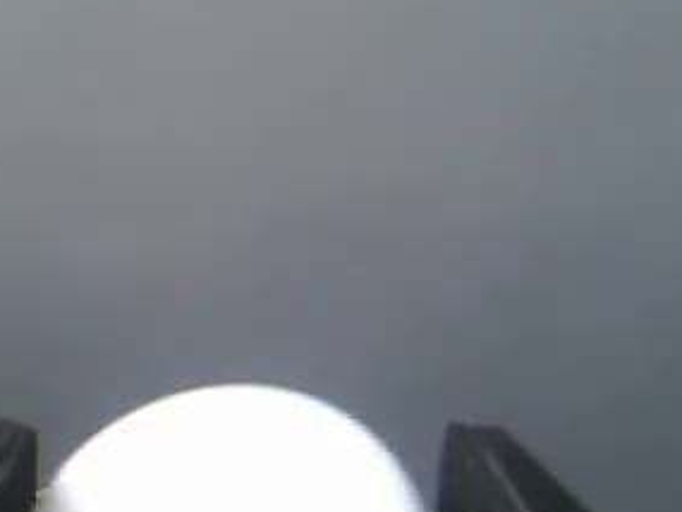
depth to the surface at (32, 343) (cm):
77.4
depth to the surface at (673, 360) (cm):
81.9
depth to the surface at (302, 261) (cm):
76.9
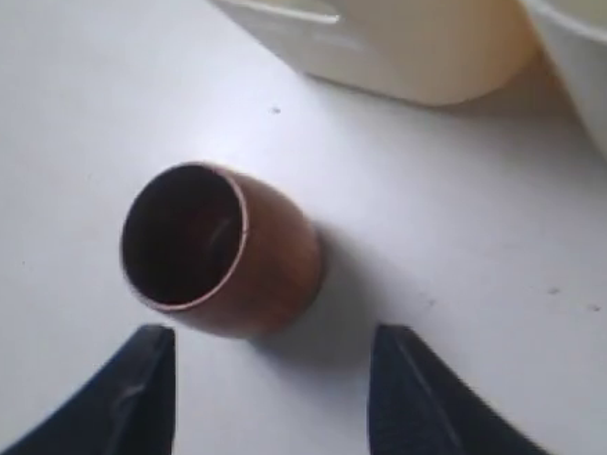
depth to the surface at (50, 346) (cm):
40.4
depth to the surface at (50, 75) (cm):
48.0
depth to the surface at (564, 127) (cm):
30.3
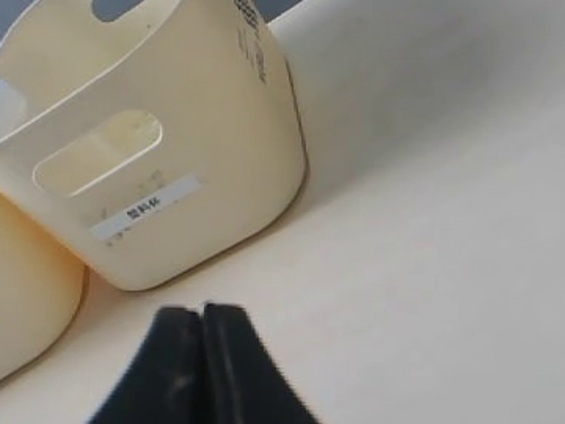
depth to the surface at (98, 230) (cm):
44.7
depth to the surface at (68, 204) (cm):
43.3
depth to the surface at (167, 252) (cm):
46.5
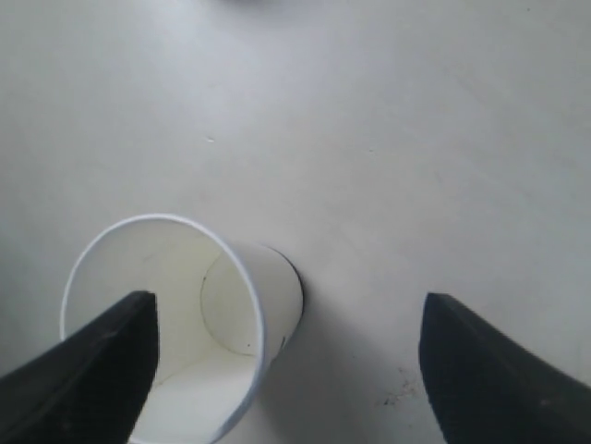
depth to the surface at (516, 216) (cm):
19.7
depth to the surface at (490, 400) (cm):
8.5
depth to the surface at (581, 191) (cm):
19.1
